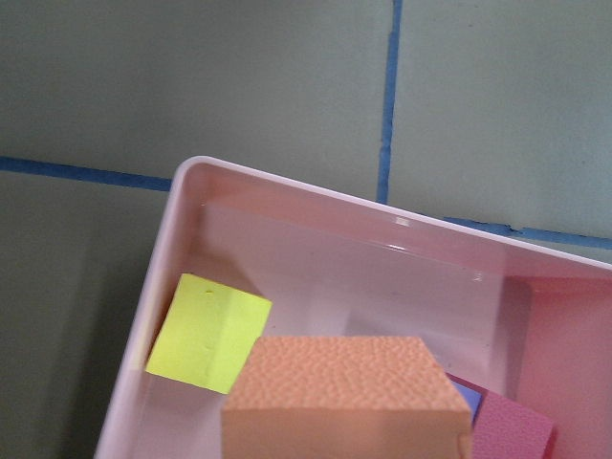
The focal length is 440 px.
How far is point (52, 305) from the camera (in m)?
0.319
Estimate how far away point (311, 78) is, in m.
0.375
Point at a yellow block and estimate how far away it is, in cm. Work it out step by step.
Pixel: (215, 320)
Edge pixels: (193, 383), (225, 286)
Apparent size = sqrt((225 - 193)^2 + (383 - 286)^2) = 102 px
True size: about 6.2 cm
Depth = focal length * true size / apparent size = 440 * 6.2 / 102 = 26.7 cm
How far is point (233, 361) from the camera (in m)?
0.280
